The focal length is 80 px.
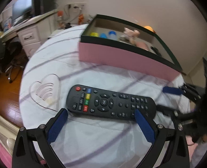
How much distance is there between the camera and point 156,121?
12.3cm

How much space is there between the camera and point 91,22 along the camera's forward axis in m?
0.18

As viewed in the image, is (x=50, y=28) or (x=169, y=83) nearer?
(x=169, y=83)

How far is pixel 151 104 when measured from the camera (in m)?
0.13

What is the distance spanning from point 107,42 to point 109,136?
0.490 ft

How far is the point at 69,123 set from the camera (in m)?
0.10

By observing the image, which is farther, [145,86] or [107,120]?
[145,86]

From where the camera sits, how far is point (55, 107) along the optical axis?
0.10m

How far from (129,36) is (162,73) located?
140 mm

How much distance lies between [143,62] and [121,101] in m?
0.10

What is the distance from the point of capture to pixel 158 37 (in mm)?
257

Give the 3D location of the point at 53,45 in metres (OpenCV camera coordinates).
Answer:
(-0.136, -0.107, 0.177)

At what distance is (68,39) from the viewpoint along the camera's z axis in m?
0.20

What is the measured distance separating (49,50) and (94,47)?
125 mm

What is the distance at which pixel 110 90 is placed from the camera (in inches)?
5.06

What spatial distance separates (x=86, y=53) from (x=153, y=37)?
34.3 cm

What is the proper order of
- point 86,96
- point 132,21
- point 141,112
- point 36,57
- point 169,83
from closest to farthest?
1. point 141,112
2. point 86,96
3. point 36,57
4. point 169,83
5. point 132,21

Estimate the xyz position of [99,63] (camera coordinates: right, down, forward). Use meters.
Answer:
(-0.007, -0.043, 0.169)

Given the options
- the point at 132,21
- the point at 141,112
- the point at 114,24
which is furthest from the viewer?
the point at 132,21

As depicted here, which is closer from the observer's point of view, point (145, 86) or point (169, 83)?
point (145, 86)

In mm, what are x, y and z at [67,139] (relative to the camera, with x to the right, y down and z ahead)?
(-47, 75, 85)

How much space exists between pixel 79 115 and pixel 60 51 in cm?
15.3

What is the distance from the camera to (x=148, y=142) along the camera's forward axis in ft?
0.32
